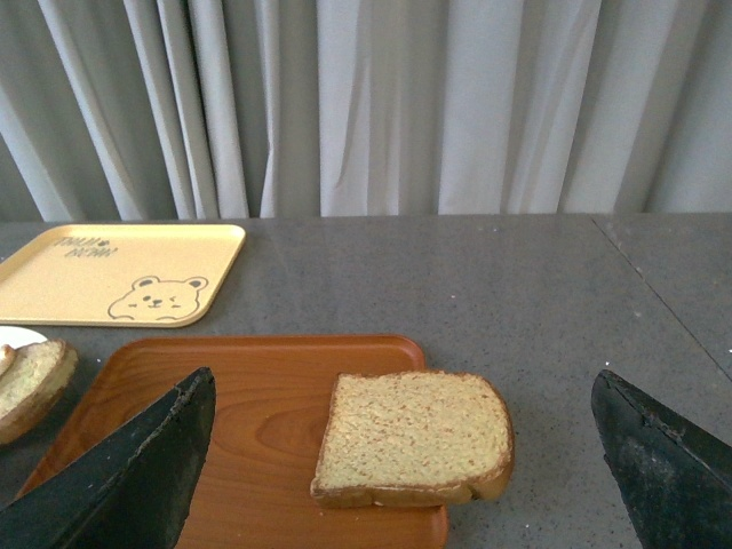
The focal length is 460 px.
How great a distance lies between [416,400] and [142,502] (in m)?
0.312

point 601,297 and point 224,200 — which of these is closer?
point 601,297

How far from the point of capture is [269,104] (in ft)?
2.017

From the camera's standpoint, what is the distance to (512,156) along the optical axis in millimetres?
646

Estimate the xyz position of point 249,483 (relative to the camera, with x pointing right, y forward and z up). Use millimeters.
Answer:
(-88, 342, -153)

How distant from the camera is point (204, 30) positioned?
1.829ft

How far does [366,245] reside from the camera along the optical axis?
2.114ft

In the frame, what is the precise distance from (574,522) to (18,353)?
46.1 cm

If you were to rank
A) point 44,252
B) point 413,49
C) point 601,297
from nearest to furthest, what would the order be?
point 601,297 < point 413,49 < point 44,252

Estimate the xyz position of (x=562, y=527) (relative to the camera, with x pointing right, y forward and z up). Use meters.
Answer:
(0.136, 0.314, -0.172)

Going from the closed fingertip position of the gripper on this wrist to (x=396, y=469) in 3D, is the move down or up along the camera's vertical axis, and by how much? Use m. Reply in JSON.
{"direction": "down", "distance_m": 0.111}

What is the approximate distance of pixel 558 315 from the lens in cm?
50.6

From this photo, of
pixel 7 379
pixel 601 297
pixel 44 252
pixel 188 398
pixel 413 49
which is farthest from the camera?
pixel 44 252

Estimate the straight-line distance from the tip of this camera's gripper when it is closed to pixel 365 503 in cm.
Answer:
25.9

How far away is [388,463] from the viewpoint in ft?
1.068

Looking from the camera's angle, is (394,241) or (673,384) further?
(394,241)

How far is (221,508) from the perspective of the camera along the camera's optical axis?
32.5cm

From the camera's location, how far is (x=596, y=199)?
687 millimetres

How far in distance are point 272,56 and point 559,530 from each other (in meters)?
0.587

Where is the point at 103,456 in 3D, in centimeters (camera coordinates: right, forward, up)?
(-4.1, 7.0, -2.8)

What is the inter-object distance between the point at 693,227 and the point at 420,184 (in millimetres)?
415

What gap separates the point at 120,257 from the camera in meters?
0.624

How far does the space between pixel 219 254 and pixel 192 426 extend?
0.571 metres

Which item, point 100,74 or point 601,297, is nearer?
point 601,297

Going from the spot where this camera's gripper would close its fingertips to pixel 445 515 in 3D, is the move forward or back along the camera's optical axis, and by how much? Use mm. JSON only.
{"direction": "forward", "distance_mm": 208}

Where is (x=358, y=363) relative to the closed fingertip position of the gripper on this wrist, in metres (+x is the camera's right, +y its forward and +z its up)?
(-0.015, 0.345, -0.059)

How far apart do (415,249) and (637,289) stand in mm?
277
